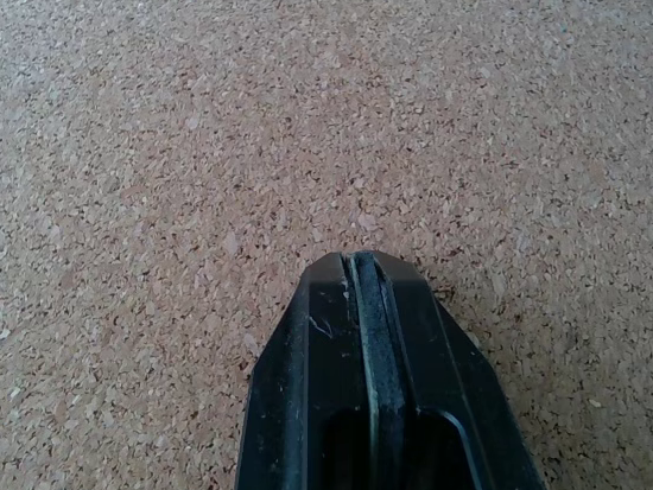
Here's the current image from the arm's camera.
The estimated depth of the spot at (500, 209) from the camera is 11.2 centimeters.
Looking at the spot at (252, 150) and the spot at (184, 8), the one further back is the spot at (184, 8).
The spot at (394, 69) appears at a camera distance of 13.0 centimeters.
